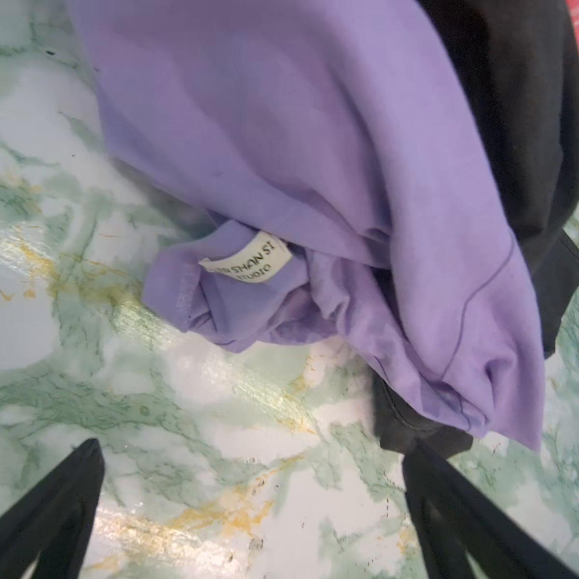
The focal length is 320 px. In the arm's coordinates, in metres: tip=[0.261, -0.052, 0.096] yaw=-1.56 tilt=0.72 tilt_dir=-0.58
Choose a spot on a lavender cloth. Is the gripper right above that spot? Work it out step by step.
Lavender cloth: pixel (295, 150)
Where the gripper would land: (174, 391)
Gap right in the picture ≈ 0.017 m
Gap up in the picture ≈ 0.090 m
Picture right, in the arm's axes = (cos(yaw), sin(yaw)) = (cos(-1.56), sin(-1.56)) = (0.011, -1.000)
Picture up, in the arm's axes = (-sin(yaw), cos(yaw)) = (1.000, 0.011)
Move = gap right * picture right + gap up * picture up = 0.017 * (0.011, -1.000) + 0.090 * (1.000, 0.011) = (0.090, -0.016) m
New position = tip + move = (0.261, -0.052) + (0.090, -0.016) = (0.351, -0.068) m
Length of the move = sqrt(0.090^2 + (-0.016)^2) = 0.091 m
Lined up (within 0.02 m)? 0.091 >= 0.02, so no
